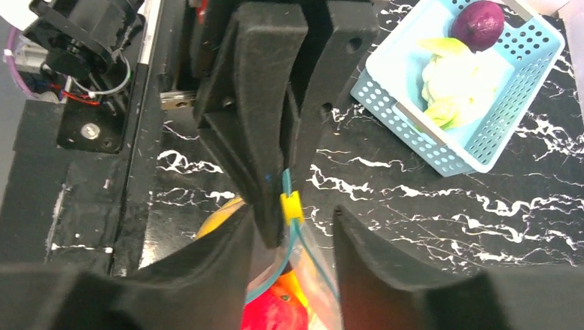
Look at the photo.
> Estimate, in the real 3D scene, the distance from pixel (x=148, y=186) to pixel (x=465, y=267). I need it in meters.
0.439 metres
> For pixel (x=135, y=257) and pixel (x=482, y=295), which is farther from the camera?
pixel (x=135, y=257)
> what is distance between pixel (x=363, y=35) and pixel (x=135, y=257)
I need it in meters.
0.362 metres
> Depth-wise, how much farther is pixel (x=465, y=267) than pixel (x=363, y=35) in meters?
0.338 metres
